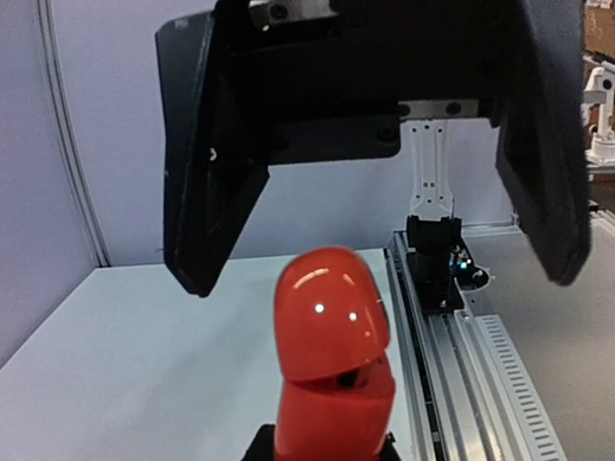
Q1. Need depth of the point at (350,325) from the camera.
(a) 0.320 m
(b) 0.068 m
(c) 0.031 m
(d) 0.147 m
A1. (b) 0.068 m

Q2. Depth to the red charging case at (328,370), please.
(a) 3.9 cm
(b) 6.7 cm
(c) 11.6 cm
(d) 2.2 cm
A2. (b) 6.7 cm

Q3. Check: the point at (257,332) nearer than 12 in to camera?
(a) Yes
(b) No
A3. (b) No

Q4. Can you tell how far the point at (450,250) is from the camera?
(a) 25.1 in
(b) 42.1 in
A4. (a) 25.1 in

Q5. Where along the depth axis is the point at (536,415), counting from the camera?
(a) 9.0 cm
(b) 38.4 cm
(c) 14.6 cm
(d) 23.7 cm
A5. (b) 38.4 cm

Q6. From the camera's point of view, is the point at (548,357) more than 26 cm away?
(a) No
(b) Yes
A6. (b) Yes

